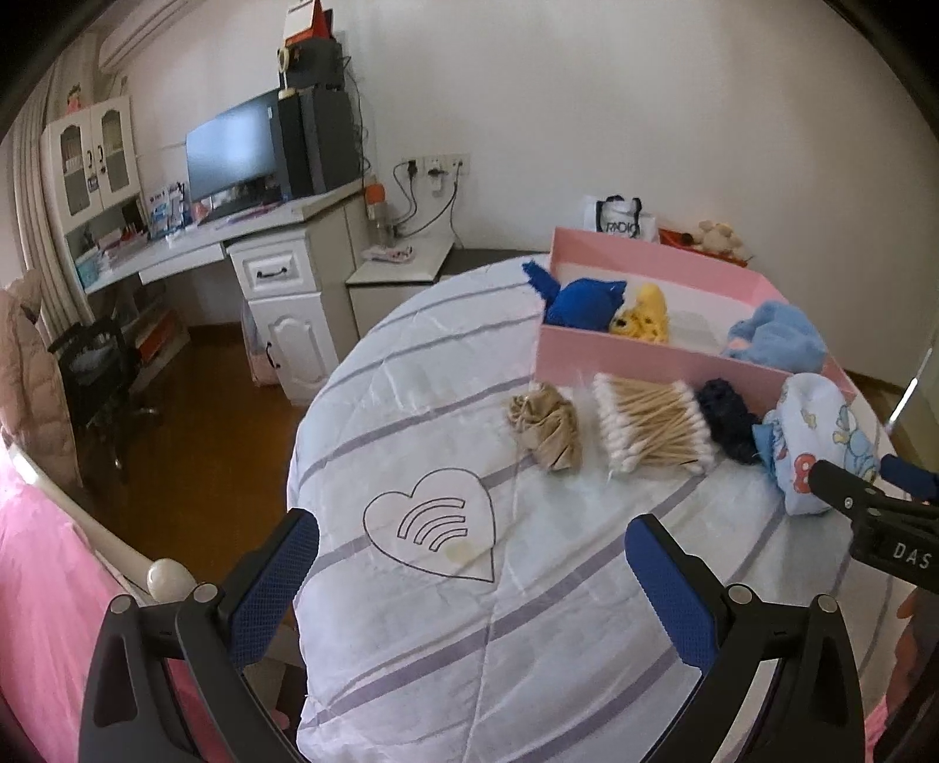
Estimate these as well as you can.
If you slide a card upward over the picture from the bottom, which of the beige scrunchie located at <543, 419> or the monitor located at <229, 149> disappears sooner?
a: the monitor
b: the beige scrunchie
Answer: b
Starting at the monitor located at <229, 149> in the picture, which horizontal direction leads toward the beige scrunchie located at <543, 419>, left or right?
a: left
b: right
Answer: b
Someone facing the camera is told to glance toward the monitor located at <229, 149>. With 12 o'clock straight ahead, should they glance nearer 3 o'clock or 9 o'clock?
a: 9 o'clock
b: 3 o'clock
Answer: b
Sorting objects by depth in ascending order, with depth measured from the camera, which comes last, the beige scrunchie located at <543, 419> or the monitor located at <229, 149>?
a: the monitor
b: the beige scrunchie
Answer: a
